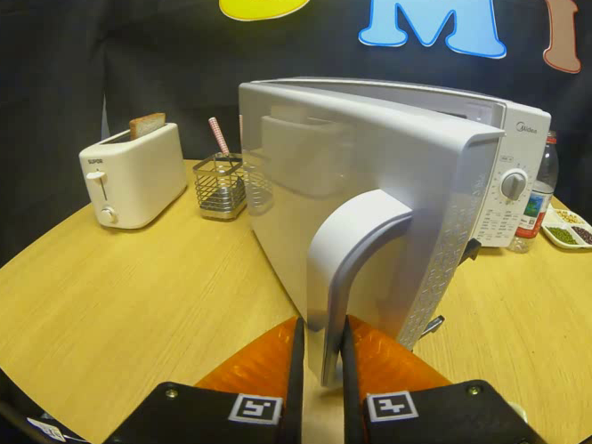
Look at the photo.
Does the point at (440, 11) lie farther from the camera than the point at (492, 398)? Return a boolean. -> true
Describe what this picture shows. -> A gripper with orange fingers is at the handle of a white microwave's open door on a wooden table, with a toaster and a wire basket to the left and a bottle to the right.
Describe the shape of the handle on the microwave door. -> The handle is a curved arch that bows outward from the door.
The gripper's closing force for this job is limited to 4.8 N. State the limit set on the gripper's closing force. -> 4.8 N
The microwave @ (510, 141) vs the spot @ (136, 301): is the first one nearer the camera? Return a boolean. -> true
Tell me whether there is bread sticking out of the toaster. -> Yes, there is.
